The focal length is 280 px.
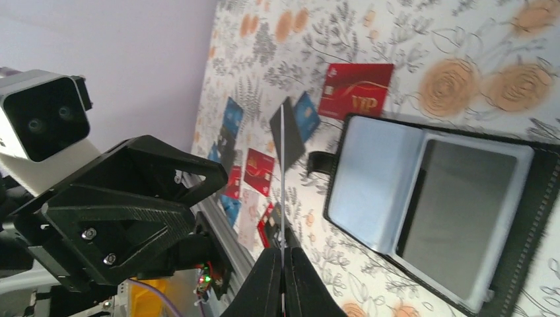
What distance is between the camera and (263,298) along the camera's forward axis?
0.198ft

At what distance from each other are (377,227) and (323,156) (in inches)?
3.41

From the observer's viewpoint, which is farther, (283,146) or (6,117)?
(283,146)

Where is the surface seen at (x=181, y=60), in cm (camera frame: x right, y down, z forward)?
(-24.2, -24.5, 68.7)

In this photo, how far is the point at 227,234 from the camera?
0.491 metres

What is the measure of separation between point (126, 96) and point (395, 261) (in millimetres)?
674

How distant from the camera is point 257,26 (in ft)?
1.493

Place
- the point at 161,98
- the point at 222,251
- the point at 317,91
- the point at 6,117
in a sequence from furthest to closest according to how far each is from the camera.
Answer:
the point at 161,98 → the point at 222,251 → the point at 317,91 → the point at 6,117

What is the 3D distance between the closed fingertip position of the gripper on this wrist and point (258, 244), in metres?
0.311

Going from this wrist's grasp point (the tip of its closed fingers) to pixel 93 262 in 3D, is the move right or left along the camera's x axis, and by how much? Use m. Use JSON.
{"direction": "left", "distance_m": 0.113}

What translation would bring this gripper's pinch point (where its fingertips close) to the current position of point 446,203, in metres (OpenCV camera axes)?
(0.101, -0.007, 0.079)

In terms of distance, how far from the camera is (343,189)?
247mm

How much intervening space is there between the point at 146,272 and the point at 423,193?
40.7 centimetres

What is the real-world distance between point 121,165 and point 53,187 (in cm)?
4.0

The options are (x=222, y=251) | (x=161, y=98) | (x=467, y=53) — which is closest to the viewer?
(x=467, y=53)

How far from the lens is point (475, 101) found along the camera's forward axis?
174 mm

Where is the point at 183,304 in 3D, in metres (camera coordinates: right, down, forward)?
(-0.204, 0.300, 0.590)

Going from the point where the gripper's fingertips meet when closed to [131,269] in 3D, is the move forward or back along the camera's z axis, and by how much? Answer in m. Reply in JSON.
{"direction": "forward", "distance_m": 0.074}

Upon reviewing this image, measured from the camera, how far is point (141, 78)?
2.169ft

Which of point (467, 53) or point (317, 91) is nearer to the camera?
point (467, 53)

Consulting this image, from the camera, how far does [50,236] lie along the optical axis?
6.44 inches

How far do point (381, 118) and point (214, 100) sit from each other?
0.455 metres

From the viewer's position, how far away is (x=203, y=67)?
716 mm

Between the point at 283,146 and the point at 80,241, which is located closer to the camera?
the point at 80,241

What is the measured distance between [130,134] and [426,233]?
694 millimetres

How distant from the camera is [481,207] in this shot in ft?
0.519

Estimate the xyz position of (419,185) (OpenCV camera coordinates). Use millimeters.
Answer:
(93, 17, 191)
